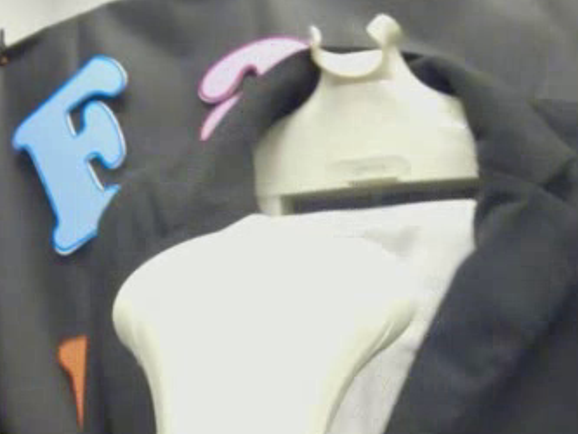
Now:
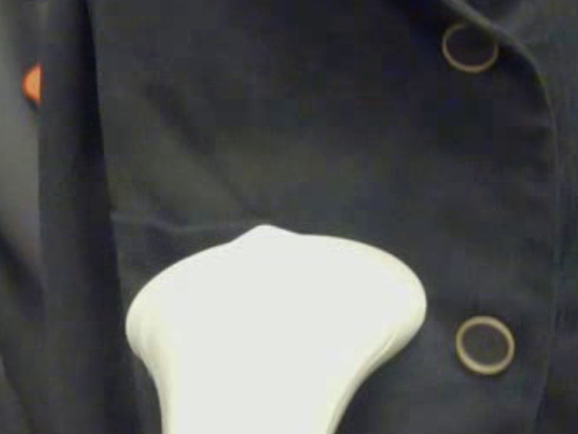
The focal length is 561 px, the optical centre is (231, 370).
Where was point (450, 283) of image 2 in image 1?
out of view
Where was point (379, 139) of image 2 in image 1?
out of view
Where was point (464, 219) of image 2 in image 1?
out of view
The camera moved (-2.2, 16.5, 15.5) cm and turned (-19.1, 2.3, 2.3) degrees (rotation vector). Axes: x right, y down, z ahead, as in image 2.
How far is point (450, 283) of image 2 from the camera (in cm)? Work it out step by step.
Same point in image 1: out of view, so can't triangulate
Depth by eye: about 19.3 cm
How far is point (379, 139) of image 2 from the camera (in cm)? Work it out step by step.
Same point in image 1: out of view, so can't triangulate
Depth by eye: about 18.5 cm
